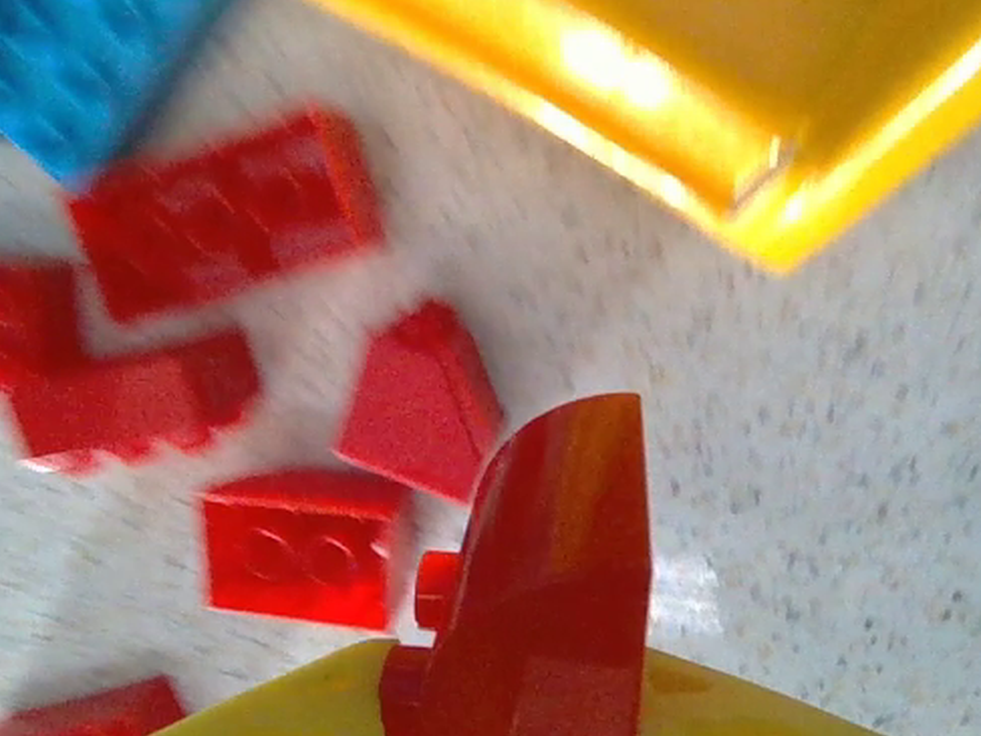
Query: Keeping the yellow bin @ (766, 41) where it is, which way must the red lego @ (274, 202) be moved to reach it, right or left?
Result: right
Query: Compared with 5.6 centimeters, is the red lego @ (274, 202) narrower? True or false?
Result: true
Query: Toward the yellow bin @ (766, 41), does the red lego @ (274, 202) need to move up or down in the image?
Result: up
